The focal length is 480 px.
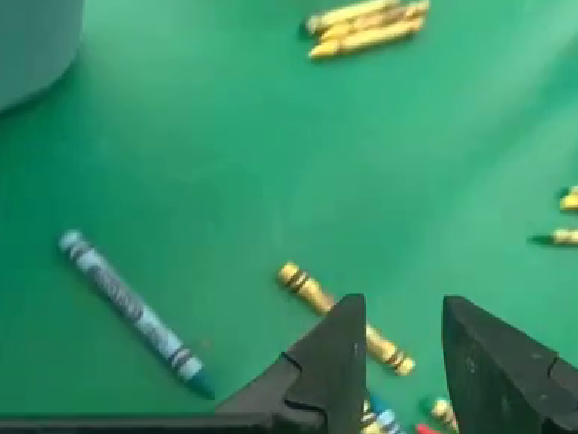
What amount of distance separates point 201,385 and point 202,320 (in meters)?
0.028

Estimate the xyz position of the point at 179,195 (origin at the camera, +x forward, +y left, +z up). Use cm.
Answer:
(23.7, 5.0, 1.0)

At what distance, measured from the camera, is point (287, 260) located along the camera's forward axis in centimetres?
23.8

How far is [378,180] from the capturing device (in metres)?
0.270

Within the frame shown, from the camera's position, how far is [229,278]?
0.227 m

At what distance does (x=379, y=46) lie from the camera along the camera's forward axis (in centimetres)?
31.2

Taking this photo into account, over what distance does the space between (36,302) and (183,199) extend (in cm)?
7.3

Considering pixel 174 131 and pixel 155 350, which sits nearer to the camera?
pixel 155 350

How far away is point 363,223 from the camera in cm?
25.6

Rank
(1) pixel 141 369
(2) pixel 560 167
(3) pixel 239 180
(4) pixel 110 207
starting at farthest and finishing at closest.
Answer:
1. (2) pixel 560 167
2. (3) pixel 239 180
3. (4) pixel 110 207
4. (1) pixel 141 369

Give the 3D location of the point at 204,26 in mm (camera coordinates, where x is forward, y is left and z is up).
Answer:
(280, 46, 106)

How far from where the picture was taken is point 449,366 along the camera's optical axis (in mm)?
95

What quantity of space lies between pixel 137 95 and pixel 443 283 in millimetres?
185

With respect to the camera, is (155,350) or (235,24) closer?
(155,350)

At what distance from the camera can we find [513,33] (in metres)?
0.357

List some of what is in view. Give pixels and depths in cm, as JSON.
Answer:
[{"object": "yellow crayon", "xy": [309, 289], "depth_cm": 22.8}, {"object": "blue crayon", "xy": [128, 309], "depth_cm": 21.0}]

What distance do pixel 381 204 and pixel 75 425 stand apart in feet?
0.778

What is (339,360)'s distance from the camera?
0.235 feet
